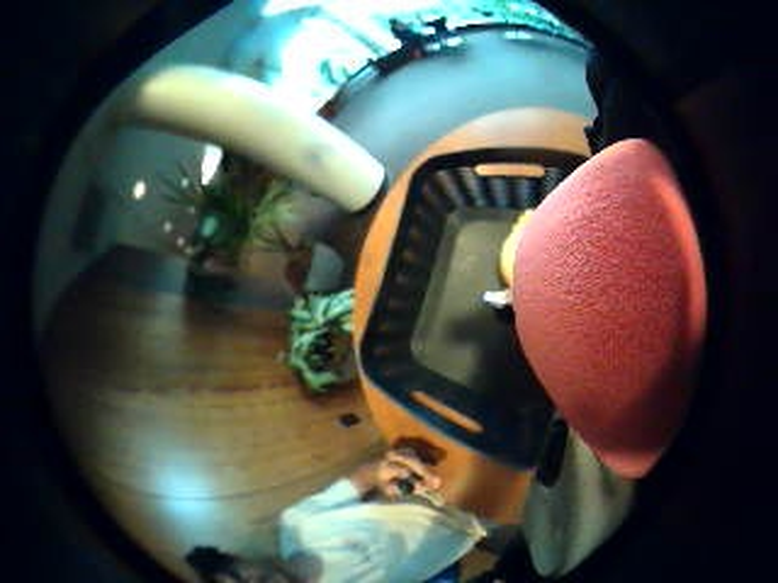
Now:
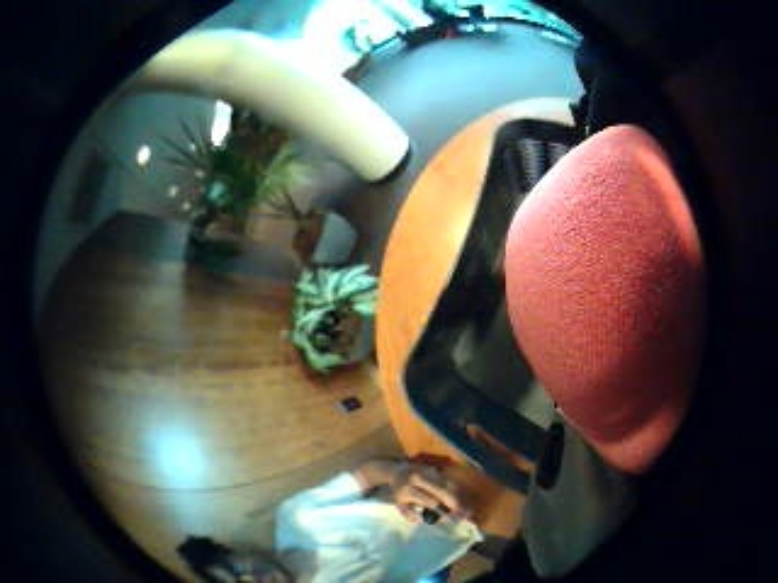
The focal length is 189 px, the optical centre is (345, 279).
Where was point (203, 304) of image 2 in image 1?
[203, 333]
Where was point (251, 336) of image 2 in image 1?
[250, 362]
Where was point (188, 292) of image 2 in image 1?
[189, 322]
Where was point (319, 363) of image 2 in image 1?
[315, 382]
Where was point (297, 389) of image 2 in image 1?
[297, 408]
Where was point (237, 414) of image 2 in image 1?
[239, 431]
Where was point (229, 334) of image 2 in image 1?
[230, 360]
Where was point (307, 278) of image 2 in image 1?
[300, 305]
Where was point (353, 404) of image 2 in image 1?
[351, 419]
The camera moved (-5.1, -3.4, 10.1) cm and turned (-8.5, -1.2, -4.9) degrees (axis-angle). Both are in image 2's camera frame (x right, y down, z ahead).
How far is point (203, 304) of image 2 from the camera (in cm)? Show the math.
In image 1: (203, 333)
Lens distortion: too large to triangulate
Estimated depth ~ 115.0 cm
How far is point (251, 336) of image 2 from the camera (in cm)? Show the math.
In image 1: (250, 362)
Lens distortion: too large to triangulate
Estimated depth ~ 112.3 cm
